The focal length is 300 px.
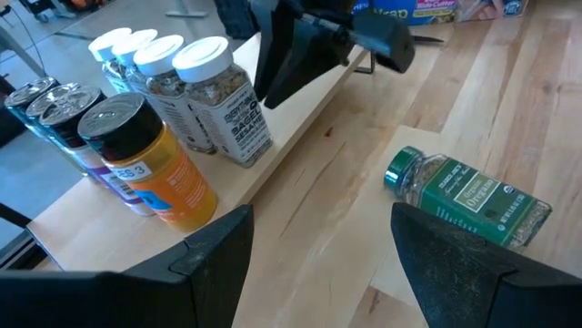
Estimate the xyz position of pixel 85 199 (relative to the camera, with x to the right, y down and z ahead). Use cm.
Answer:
(-21.5, 3.4, 30.3)

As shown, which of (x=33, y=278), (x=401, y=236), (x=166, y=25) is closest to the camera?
(x=33, y=278)

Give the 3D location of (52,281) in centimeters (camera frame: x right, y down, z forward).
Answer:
(-2.9, 1.4, 3.5)

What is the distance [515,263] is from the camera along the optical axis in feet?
0.202

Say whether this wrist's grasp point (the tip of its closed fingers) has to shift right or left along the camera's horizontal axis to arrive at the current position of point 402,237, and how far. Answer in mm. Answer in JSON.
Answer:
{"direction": "right", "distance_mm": 26}

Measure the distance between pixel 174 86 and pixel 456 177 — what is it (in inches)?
9.38

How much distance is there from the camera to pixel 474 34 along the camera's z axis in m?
0.416

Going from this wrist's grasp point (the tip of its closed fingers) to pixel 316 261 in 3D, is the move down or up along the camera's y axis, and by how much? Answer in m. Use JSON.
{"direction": "down", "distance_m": 0.062}

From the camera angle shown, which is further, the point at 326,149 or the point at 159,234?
the point at 326,149

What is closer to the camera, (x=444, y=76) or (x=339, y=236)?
(x=339, y=236)

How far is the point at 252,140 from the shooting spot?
0.271m

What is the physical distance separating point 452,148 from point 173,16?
12.660ft

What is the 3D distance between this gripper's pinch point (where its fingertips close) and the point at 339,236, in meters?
0.160

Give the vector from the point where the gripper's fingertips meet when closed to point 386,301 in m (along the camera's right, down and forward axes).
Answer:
(0.059, 0.081, 0.108)

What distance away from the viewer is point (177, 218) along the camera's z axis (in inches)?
9.10

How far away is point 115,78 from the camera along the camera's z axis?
296 mm

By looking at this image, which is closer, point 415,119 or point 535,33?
point 415,119

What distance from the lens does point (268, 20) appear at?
24.4 cm

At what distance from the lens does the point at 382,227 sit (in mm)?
257

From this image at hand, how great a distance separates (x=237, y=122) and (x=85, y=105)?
107 millimetres

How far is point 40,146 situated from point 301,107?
256.2 cm

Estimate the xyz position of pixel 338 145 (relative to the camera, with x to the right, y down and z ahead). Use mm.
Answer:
(52, -24, 333)

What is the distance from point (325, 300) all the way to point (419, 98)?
0.843 feet

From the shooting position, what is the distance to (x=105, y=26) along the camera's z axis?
3.629 metres

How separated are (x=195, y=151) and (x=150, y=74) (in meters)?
0.097

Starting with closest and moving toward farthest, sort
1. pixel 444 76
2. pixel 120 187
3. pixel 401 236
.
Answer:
pixel 401 236, pixel 120 187, pixel 444 76

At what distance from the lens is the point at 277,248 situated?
10.50 inches
